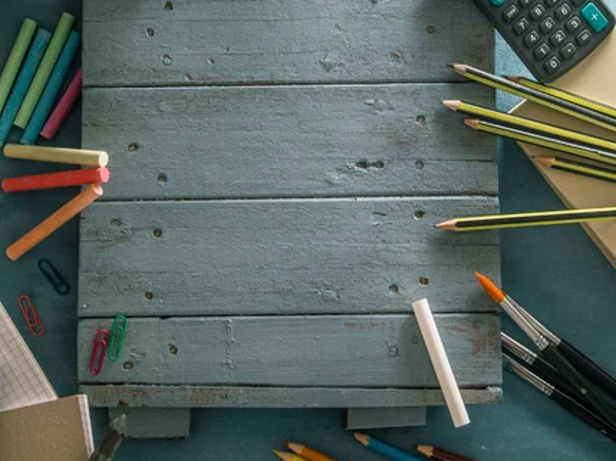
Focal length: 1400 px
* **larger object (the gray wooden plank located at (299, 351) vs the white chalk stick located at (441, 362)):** the gray wooden plank
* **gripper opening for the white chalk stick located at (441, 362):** 1.0 cm
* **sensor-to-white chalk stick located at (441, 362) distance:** 84.4 cm
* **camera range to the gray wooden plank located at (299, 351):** 85.4 cm
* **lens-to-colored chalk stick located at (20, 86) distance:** 89.2 cm
